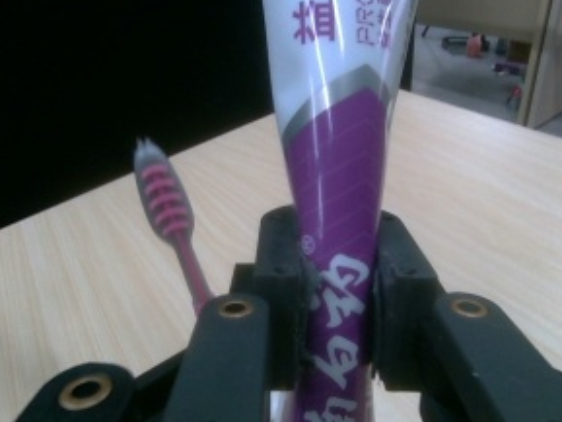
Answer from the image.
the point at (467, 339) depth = 2.4 inches
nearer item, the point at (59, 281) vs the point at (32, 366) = The point at (32, 366)
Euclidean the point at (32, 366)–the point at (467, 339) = 12.7 inches
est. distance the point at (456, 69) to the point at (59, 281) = 90.7 inches
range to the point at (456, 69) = 87.0 inches
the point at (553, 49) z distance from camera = 58.8 inches
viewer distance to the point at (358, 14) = 3.0 inches
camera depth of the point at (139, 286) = 13.6 inches
